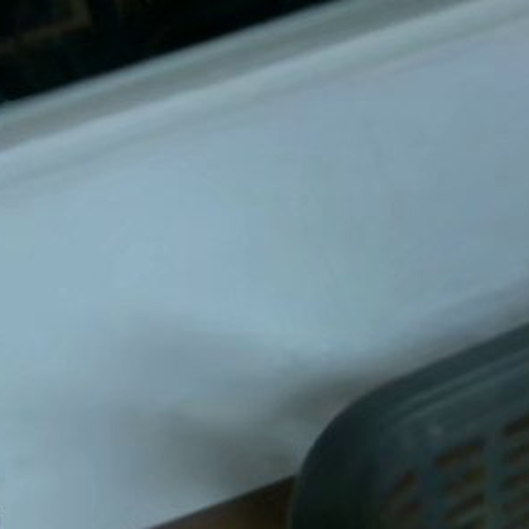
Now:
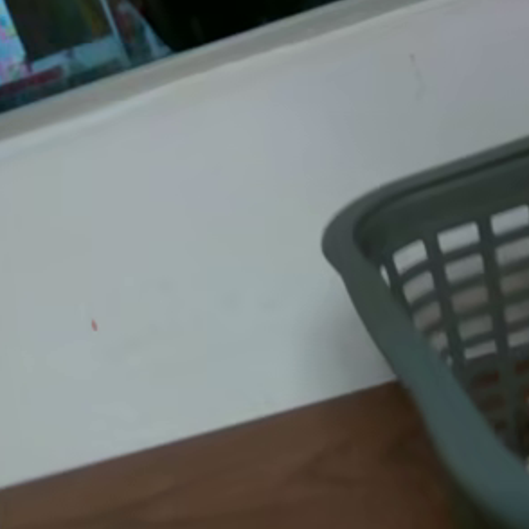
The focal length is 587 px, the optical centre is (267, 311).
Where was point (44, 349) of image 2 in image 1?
out of view
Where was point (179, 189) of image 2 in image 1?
[43, 298]
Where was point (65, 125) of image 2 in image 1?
out of view
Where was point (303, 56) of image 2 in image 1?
[216, 116]
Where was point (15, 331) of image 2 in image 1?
out of view
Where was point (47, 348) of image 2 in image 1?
out of view
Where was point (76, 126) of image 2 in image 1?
out of view
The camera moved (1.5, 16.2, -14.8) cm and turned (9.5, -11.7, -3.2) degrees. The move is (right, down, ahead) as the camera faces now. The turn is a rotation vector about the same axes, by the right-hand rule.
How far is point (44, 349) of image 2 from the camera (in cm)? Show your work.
Match in image 1: out of view, so can't triangulate
Depth by eye ≈ 61.0 cm
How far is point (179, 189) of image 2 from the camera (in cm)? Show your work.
Match in image 1: (43, 298)
Lens distortion: small
With the camera's turn undone = (43, 298) rotated by (-9.5, 11.7, 3.2) degrees = (169, 386)
Disparity in y = 386 - 189 = 197 px
Pixels from centre = 386 - 311 = 75 px
Depth = (focal length · move down - pixels from centre · move ahead) / disparity = (587 · 16.2 - 75 · (-14.8)) / 197 = (9509.4 - (-1110)) / 197 = 10619.4 / 197 = 53.9 cm
